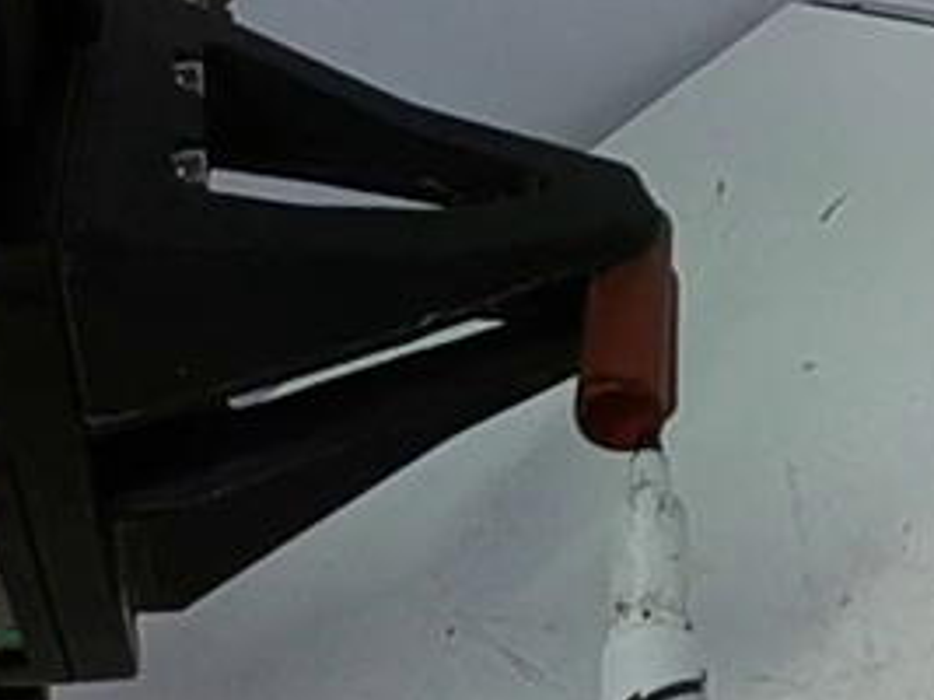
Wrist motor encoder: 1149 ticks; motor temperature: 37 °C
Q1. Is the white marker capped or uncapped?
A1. Uncapped

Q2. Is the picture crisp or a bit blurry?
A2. A bit blurry

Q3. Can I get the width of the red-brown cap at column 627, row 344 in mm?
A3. 12 millimetres

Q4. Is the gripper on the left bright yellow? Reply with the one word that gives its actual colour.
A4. Black

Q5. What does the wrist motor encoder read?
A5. 1149 ticks

